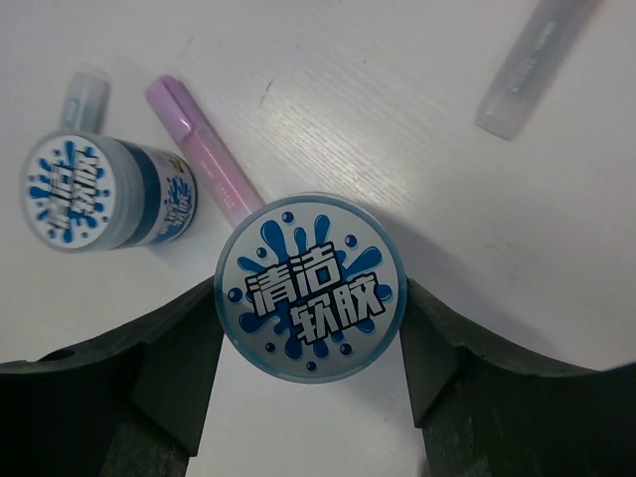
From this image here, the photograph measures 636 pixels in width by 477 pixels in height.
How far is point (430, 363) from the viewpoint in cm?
9.9

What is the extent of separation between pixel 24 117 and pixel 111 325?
168 mm

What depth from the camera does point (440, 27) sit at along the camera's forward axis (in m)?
0.22

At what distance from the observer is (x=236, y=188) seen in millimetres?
242

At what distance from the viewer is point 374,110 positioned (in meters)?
0.23

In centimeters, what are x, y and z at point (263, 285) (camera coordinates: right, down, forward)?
(-2.0, 1.6, 12.7)

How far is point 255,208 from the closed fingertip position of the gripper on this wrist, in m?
0.11

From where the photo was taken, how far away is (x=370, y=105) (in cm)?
22.9

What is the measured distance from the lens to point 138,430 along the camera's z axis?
7.8 cm

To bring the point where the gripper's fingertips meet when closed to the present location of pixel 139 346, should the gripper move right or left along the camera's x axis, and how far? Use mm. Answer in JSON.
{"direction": "left", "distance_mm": 33}

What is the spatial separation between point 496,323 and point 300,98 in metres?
0.17

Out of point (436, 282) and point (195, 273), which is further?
point (195, 273)

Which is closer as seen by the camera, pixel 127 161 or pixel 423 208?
pixel 127 161

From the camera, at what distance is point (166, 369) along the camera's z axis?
0.09 meters

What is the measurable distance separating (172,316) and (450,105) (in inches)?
7.33

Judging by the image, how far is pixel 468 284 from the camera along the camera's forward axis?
8.74 inches

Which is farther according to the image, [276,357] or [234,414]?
[234,414]

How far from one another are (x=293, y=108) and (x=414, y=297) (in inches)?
6.34

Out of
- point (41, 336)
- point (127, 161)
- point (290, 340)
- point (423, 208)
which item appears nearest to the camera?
point (290, 340)

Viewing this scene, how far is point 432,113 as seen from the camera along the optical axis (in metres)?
0.22

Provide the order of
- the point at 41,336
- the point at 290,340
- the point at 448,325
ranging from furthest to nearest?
the point at 41,336, the point at 290,340, the point at 448,325

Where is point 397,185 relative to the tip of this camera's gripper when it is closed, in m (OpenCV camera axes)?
(0.047, -0.048, 0.079)

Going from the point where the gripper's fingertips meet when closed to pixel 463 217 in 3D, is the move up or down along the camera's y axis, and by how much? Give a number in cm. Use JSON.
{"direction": "up", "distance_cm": 3.0}

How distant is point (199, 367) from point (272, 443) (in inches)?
6.81

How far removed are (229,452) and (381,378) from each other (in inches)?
4.73

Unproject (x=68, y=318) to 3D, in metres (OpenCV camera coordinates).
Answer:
(-0.193, 0.062, 0.288)

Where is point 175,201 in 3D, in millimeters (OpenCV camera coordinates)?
(-91, -21, 234)
